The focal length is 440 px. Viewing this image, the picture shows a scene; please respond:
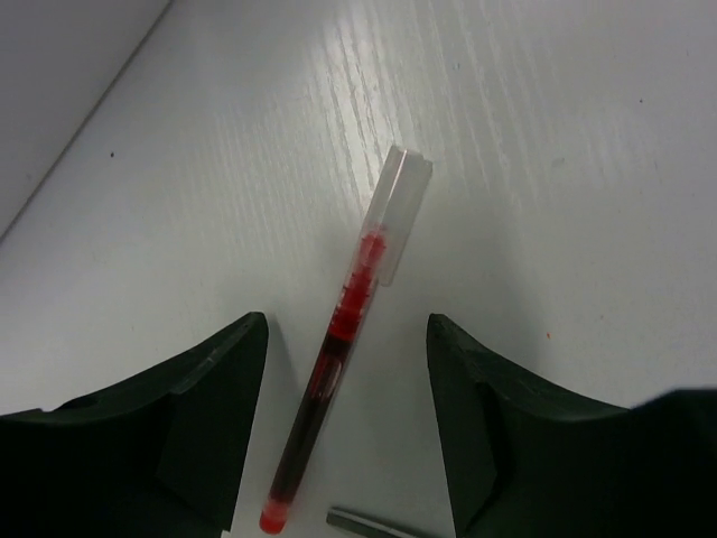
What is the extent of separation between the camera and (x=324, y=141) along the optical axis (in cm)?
14.4

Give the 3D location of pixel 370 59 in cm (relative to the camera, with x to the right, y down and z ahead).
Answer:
(0.3, -6.9, 14.1)

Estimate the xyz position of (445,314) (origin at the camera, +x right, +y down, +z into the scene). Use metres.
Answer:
(0.028, 0.013, 0.146)

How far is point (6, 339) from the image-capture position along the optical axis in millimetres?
159

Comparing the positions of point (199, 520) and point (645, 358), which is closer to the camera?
point (199, 520)

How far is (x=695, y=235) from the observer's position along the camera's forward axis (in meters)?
0.14

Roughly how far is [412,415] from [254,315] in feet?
0.21

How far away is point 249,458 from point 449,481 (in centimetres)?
8.0

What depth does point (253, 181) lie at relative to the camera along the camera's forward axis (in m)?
0.15

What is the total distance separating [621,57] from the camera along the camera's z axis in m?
0.14

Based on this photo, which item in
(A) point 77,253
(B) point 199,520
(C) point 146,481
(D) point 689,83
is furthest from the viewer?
(A) point 77,253

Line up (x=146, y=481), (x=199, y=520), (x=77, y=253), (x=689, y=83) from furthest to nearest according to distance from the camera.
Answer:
(x=77, y=253) > (x=689, y=83) > (x=199, y=520) > (x=146, y=481)

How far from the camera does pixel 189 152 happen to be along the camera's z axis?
148mm

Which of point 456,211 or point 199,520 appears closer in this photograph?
point 199,520

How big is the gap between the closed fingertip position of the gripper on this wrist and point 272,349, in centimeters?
2.7

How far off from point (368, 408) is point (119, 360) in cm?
9.1

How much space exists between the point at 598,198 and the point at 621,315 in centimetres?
3.9

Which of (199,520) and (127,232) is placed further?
(127,232)

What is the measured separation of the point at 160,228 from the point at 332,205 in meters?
0.06

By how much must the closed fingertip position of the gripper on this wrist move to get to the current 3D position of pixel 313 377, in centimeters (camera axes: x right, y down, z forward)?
(-1.1, 1.9, 0.1)

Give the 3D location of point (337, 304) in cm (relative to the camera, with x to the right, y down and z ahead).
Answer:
(-0.8, 1.0, 14.8)

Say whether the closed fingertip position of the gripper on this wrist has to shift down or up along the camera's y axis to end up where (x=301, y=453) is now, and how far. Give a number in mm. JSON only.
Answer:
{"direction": "down", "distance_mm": 46}

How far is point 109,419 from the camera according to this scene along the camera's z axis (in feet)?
0.20

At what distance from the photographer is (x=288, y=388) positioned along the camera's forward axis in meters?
0.15

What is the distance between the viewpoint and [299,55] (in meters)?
0.14

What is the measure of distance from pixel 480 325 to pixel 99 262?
0.13 m

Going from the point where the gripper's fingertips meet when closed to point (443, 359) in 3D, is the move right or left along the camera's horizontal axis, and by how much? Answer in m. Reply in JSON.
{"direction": "right", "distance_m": 0.027}
